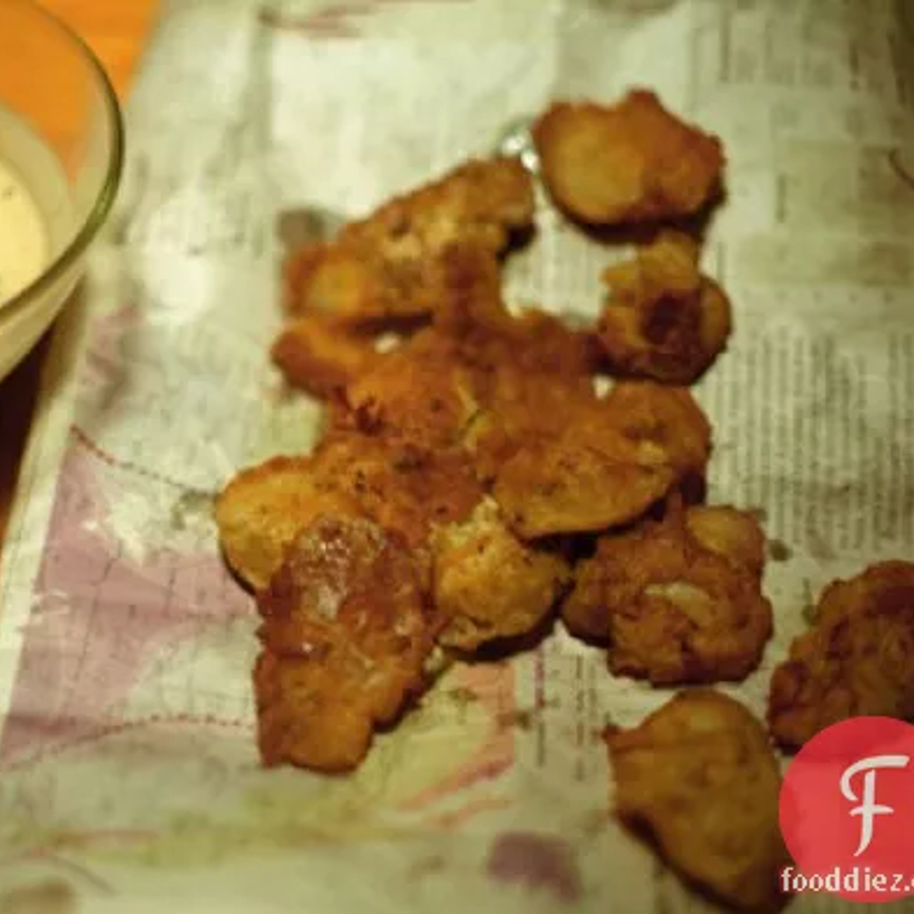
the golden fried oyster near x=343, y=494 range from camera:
20.0 in.
